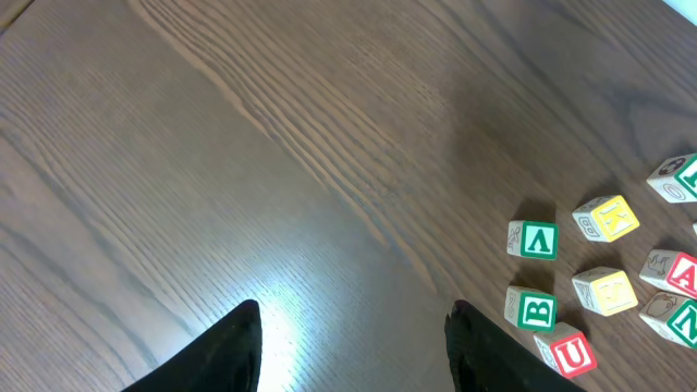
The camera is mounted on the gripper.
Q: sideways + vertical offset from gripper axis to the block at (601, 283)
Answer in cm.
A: To center the block at (601, 283) on the tool axis, the gripper moves 20.8 cm right and 12.0 cm down.
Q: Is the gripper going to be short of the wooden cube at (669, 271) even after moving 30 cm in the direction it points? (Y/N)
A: N.
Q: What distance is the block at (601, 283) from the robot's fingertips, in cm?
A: About 28.8 cm.
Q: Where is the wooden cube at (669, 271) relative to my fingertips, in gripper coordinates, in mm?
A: Shift 262 mm right, 110 mm down and 162 mm forward.
